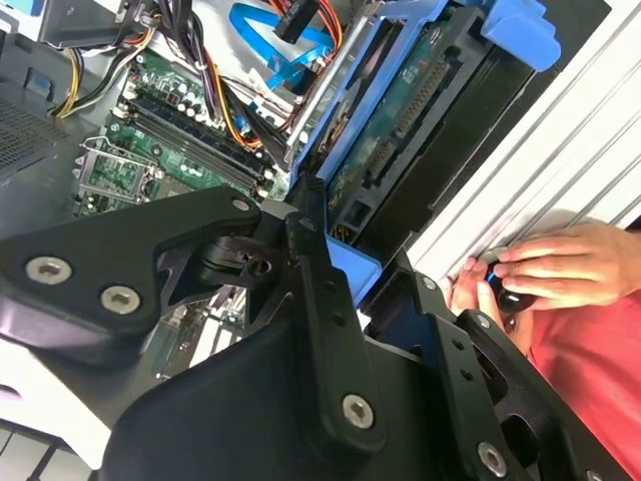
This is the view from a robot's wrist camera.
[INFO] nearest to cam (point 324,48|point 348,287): point 348,287
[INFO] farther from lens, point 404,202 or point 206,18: point 206,18
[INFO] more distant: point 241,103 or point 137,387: point 241,103
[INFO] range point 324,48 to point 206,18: 14.4 centimeters
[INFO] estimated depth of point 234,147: 38.7 centimeters
